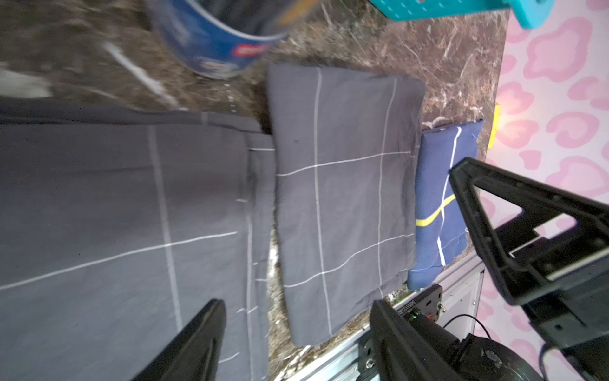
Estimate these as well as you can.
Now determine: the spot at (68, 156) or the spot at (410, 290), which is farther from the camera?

spot at (410, 290)

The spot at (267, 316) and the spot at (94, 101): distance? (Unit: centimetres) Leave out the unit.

18.3

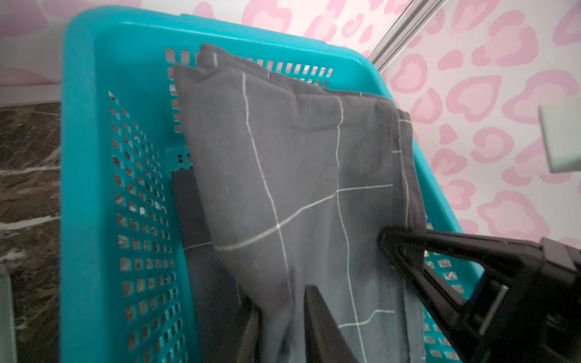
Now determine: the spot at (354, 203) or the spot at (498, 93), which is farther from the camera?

spot at (498, 93)

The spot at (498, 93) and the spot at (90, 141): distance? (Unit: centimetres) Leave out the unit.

52.2

